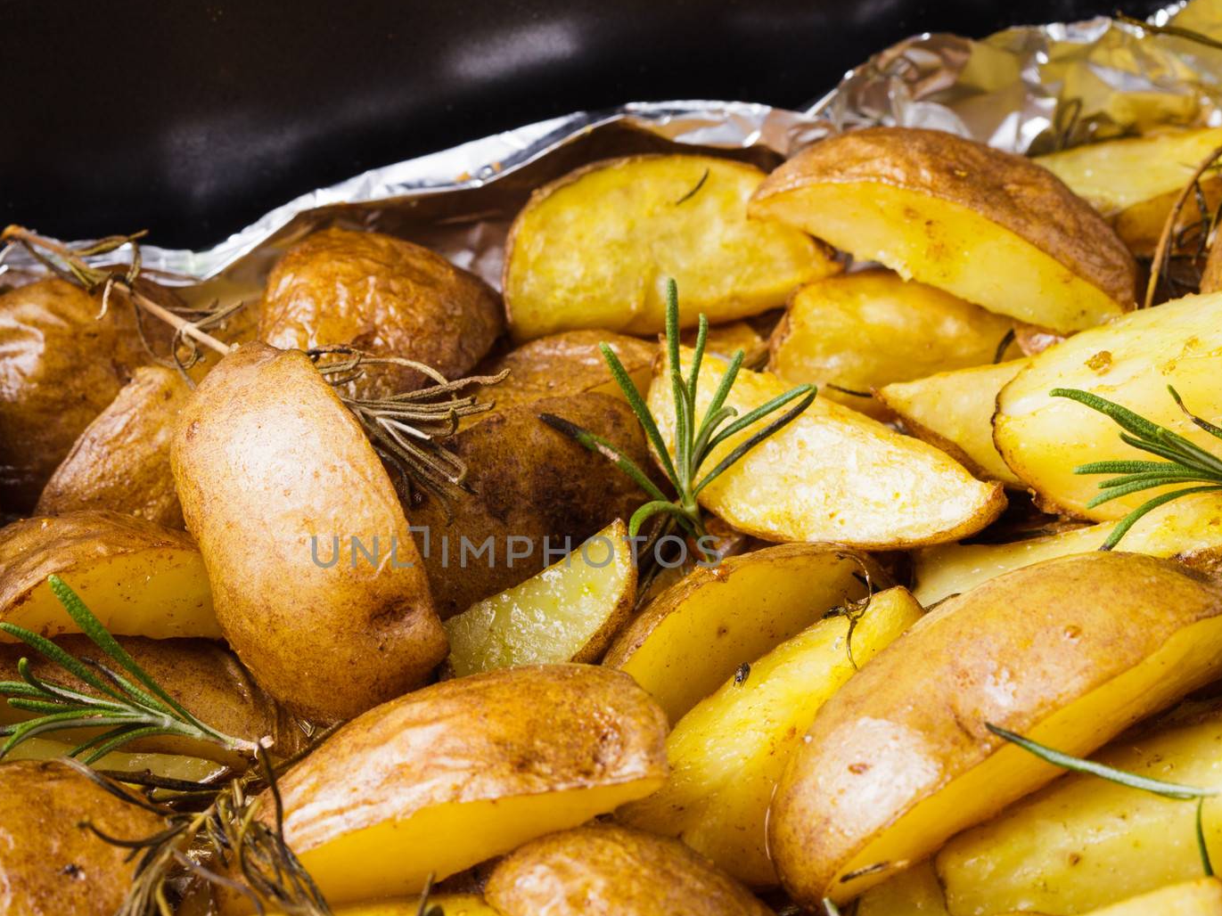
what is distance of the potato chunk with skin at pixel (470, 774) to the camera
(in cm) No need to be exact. I'd estimate 29 centimetres.
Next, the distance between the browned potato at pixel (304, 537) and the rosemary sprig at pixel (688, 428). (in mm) Looks like 70 millimetres.
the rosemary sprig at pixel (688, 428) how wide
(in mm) About 36 millimetres across.
